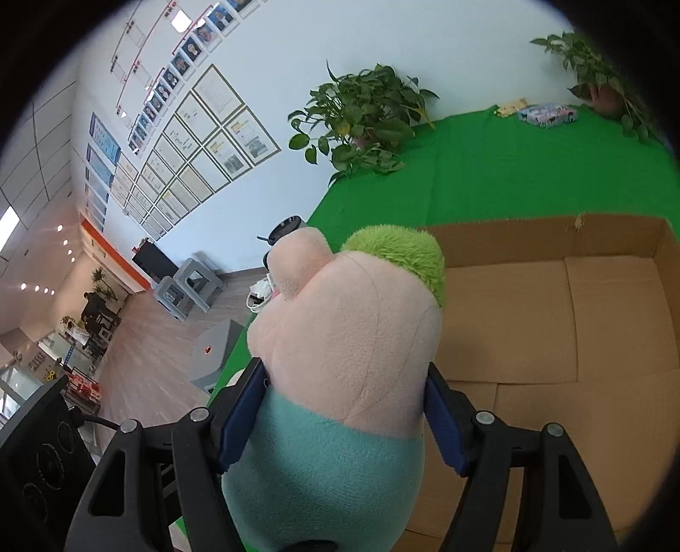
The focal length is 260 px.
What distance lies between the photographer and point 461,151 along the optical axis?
0.554 metres

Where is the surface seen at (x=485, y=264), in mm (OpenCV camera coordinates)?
(198, -40, 322)

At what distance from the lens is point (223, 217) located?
1.775 meters

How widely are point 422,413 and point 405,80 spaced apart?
1.070 metres

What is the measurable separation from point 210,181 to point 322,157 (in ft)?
2.885

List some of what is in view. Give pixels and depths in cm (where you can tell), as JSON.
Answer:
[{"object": "box", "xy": [595, 323]}, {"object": "pig", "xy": [353, 331], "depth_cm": 9.9}]

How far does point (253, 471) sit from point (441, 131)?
93.2 cm

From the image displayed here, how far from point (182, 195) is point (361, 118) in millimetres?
1660

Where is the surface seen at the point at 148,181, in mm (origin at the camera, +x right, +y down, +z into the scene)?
(-1659, -953, 1626)

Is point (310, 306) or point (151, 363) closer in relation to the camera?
point (310, 306)

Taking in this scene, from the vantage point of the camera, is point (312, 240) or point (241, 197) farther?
point (241, 197)

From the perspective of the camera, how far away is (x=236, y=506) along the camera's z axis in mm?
72

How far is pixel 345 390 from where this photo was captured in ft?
0.292

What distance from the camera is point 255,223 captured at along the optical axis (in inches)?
68.28

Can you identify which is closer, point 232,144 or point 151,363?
point 232,144

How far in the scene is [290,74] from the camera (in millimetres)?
814

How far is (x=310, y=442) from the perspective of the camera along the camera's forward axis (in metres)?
0.080

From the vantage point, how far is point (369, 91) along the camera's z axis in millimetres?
655
